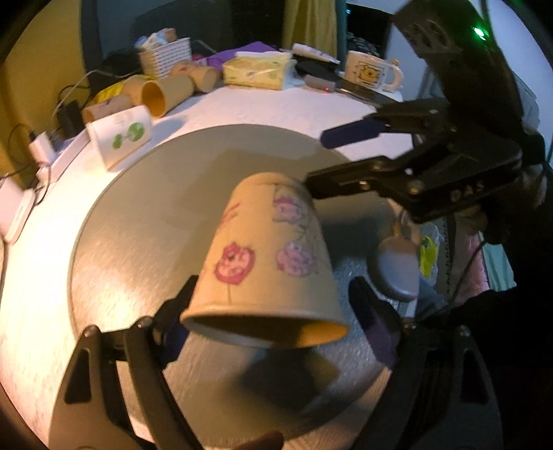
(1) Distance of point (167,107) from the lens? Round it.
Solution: 11 in
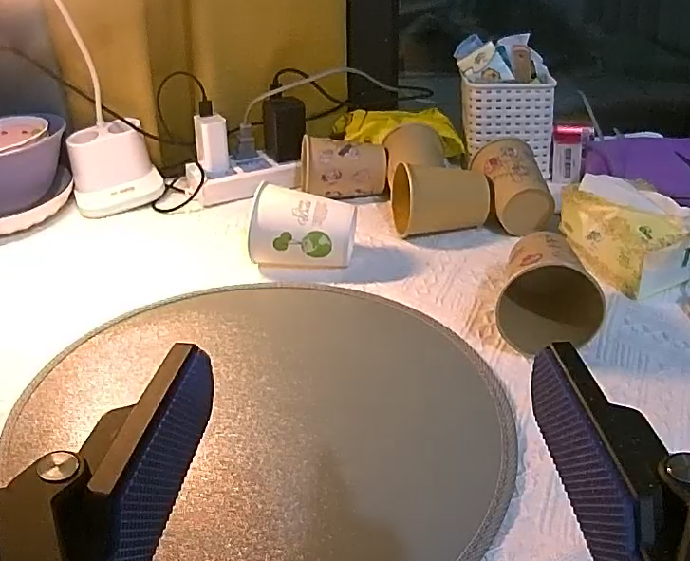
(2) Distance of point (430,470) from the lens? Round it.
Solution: 12 in
